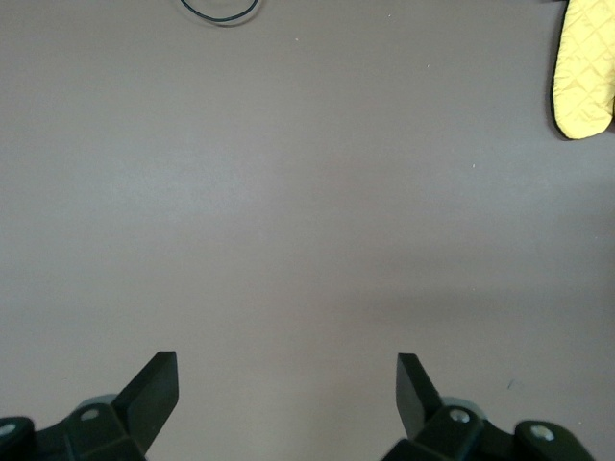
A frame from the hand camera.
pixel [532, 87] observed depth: 60.8cm
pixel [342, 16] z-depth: 60.2cm
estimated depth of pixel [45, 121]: 60.9cm
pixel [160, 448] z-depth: 63.7cm
